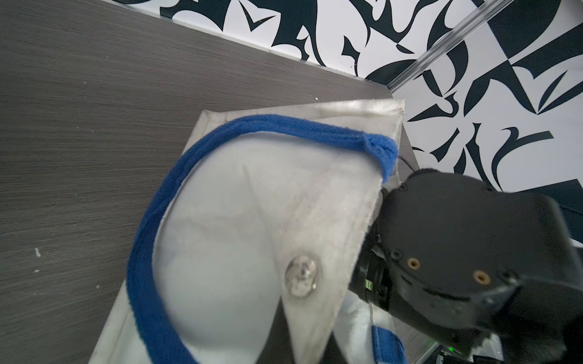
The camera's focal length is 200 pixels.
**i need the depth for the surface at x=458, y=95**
66.5 centimeters from the camera.

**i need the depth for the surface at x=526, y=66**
53.1 centimeters from the camera.

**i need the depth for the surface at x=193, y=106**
36.6 centimeters from the camera.

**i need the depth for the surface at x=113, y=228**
25.6 centimeters from the camera.

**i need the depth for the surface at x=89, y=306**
22.5 centimeters from the camera.

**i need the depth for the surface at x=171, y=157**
31.8 centimeters from the camera.

